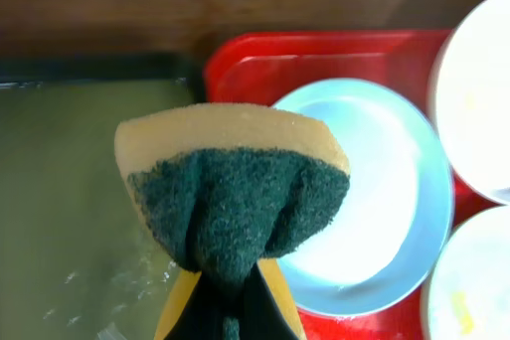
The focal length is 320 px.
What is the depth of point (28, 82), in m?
0.233
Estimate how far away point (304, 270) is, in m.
0.266
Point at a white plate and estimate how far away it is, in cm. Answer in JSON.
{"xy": [360, 264], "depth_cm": 27.3}
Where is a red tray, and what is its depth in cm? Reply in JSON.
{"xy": [265, 63], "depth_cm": 26.7}
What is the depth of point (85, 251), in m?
0.236
